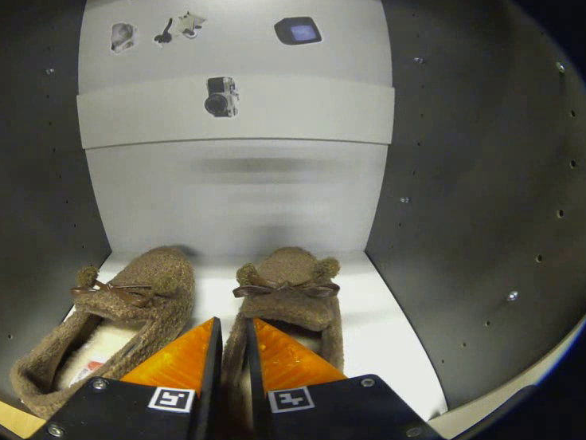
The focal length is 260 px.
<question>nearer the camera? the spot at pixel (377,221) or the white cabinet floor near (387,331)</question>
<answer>the white cabinet floor near (387,331)</answer>
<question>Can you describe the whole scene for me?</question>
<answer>A pair of fuzzy brown slippers with bows sits on a white surface inside a box-like space with dark grey side walls. The pale back has a few sticker-like pictures on it, including one of a camera. In front, a gripper with orange fingers and black-and-white square markers reaches toward the slippers.</answer>
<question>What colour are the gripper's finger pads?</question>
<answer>They are orange.</answer>
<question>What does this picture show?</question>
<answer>It shows a gripper in front of a pair of fuzzy brown slippers inside an enclosure with dark sides and a pale back.</answer>
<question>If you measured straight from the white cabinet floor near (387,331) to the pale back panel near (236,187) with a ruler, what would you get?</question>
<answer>about 22.7 centimeters</answer>
